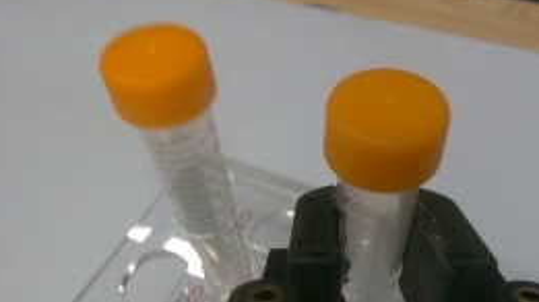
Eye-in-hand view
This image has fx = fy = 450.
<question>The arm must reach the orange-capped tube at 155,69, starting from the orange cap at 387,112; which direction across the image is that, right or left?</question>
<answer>Left.</answer>
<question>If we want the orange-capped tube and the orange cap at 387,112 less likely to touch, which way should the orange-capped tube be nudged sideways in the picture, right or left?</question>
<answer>Left.</answer>
